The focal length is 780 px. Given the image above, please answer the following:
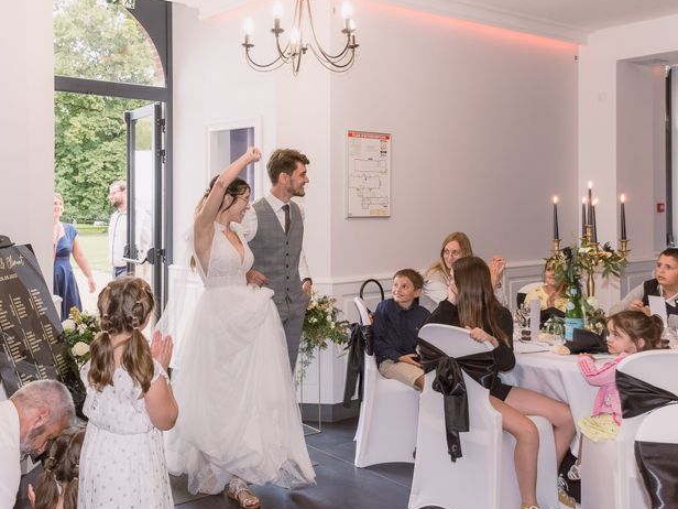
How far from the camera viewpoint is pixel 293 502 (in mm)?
4016

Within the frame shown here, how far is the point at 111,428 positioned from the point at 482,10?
5.08 m

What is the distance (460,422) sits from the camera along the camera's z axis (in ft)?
11.7

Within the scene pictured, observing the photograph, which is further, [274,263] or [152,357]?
[274,263]

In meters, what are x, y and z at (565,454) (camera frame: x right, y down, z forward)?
(1.14, 1.00, 3.91)

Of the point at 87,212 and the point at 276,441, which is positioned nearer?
the point at 276,441

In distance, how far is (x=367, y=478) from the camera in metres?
4.40

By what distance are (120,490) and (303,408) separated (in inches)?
124

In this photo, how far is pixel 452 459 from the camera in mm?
3657

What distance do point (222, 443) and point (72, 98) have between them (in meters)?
6.86

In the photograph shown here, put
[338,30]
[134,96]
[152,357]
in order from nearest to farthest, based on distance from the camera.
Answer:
[152,357]
[338,30]
[134,96]

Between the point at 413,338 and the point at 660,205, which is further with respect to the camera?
the point at 660,205

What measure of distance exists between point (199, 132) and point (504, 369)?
13.2 ft

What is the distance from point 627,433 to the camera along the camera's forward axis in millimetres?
3082

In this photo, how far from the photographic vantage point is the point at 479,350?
347 cm

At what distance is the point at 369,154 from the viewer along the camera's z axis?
5.90 metres

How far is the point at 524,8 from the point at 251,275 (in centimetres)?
385

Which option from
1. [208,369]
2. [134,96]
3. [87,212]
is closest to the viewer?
[208,369]

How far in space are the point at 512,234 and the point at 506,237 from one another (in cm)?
8

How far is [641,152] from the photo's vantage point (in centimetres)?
767

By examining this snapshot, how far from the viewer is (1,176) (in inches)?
168

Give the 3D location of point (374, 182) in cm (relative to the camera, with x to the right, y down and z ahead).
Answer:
(27, -55, 594)

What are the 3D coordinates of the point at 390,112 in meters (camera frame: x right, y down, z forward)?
(0.40, -1.10, 6.06)
